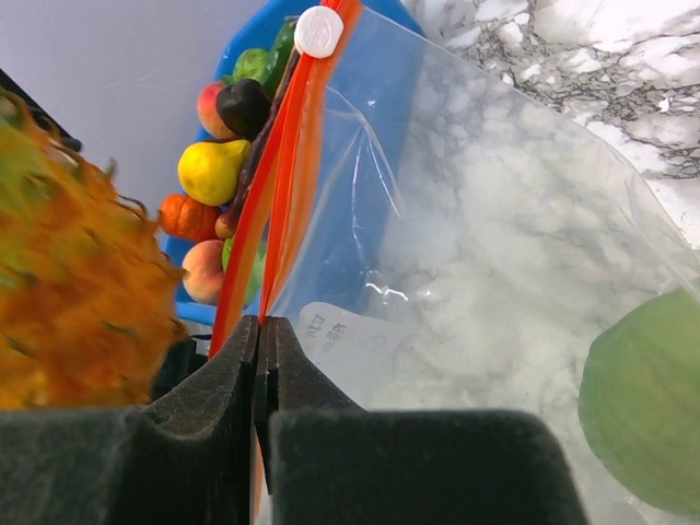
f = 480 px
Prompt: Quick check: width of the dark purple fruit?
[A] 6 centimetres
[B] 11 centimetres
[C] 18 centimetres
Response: A

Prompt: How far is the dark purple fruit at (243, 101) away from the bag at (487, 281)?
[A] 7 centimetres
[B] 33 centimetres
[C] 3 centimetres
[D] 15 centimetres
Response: B

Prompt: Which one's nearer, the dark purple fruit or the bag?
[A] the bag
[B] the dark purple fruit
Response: A

